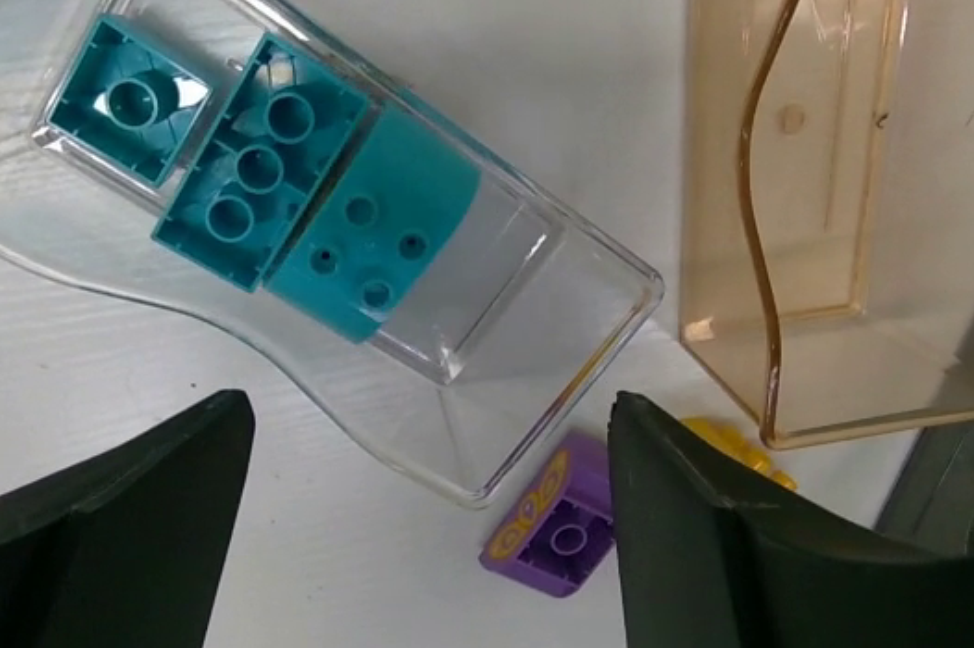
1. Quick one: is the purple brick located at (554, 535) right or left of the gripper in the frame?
right
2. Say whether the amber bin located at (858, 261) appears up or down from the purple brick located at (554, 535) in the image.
up
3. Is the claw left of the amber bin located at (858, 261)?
Yep
